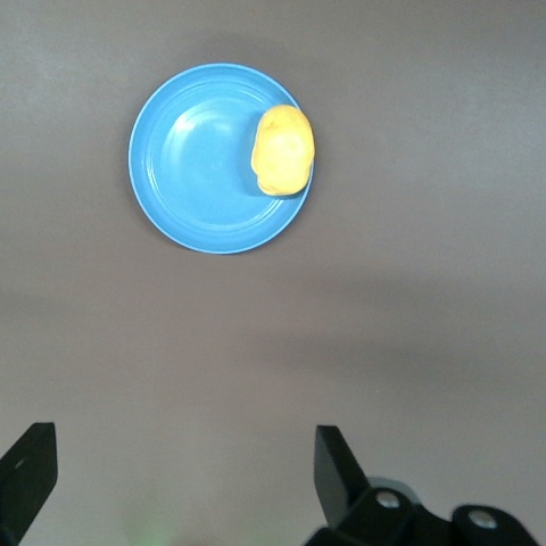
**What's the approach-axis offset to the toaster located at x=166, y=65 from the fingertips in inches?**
Not visible

